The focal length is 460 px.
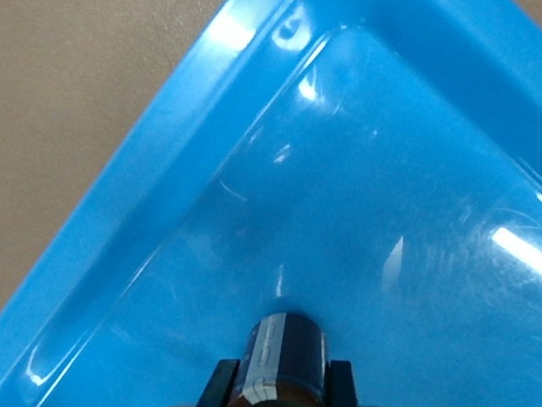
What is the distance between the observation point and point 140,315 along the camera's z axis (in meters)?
0.174

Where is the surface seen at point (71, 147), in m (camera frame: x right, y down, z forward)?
(-0.068, -0.019, 0.165)

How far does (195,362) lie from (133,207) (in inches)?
2.69

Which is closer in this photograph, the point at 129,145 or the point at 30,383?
the point at 129,145

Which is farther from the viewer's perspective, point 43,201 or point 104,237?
point 43,201

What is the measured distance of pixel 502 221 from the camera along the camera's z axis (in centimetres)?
15.8

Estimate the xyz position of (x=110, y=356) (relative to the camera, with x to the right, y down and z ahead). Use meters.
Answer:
(-0.061, 0.059, 0.178)

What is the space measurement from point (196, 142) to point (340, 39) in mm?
58

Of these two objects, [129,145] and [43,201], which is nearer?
[129,145]

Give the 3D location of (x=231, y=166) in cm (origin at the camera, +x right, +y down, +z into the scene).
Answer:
(-1.3, -1.2, 16.2)

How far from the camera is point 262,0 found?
0.129 metres

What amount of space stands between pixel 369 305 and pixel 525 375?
0.070 m

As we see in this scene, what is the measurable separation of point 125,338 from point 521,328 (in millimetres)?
151

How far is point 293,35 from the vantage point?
0.142m

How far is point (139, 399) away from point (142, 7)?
14.2 centimetres

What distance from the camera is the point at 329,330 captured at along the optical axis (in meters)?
0.170

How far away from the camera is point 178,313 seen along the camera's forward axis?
0.567 ft

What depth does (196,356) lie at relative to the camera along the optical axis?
176 mm

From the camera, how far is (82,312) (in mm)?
164

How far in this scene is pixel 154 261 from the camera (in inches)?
6.68
